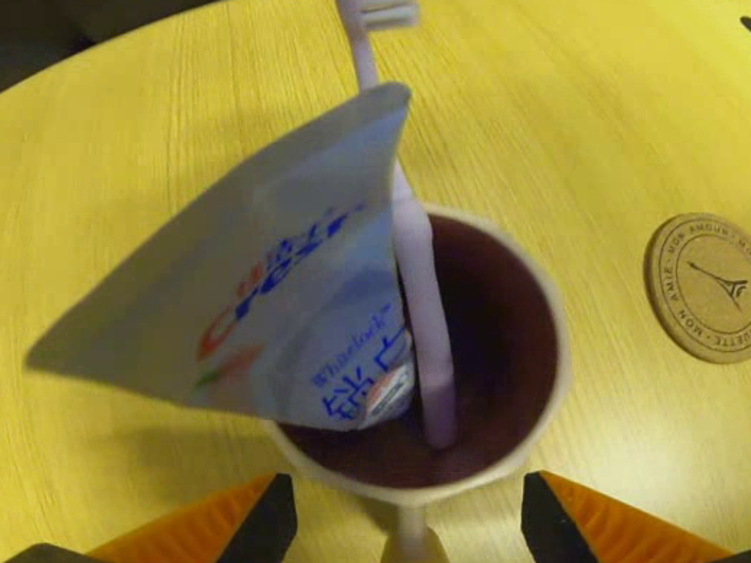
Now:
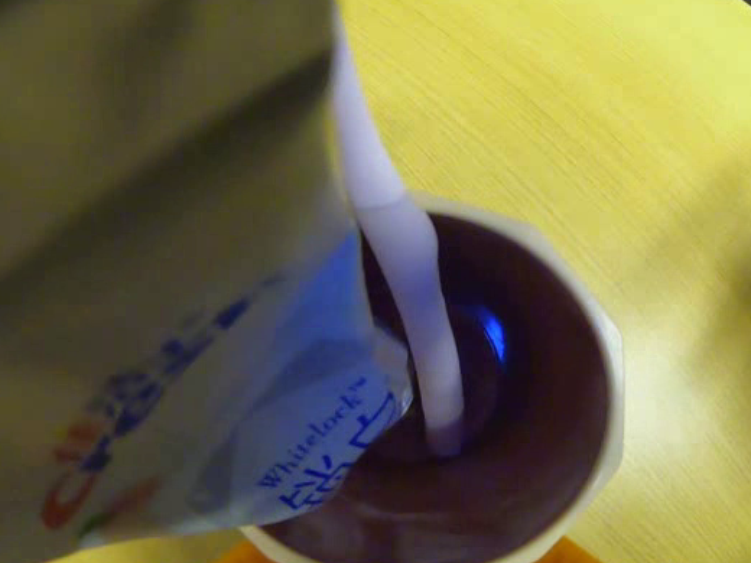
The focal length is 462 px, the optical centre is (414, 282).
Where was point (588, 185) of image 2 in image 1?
out of view
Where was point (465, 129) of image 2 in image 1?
[711, 129]
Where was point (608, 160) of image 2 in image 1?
out of view
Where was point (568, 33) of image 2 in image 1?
out of view
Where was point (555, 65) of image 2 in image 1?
out of view
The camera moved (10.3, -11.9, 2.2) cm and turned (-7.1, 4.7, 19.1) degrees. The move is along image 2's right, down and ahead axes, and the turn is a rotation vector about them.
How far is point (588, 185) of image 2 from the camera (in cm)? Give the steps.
In image 1: out of view, so can't triangulate
Depth ≈ 22.4 cm
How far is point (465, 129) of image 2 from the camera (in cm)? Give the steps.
In image 1: (711, 129)
Lens distortion: too large to triangulate
Depth ≈ 22.9 cm
